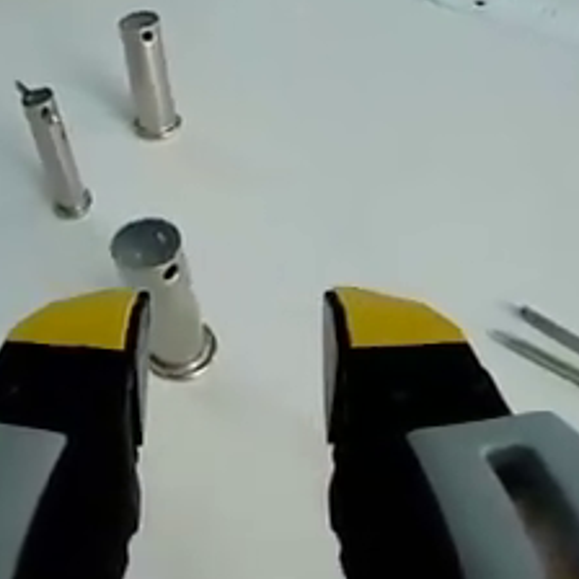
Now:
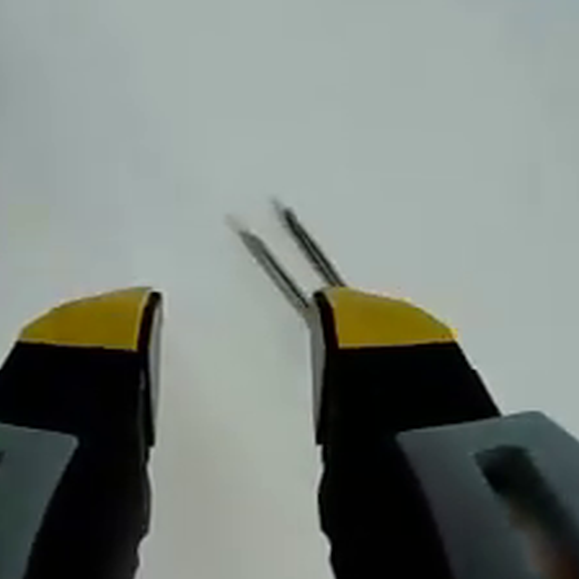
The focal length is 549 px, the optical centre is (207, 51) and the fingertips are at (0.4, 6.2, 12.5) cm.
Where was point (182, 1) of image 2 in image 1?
[353, 179]
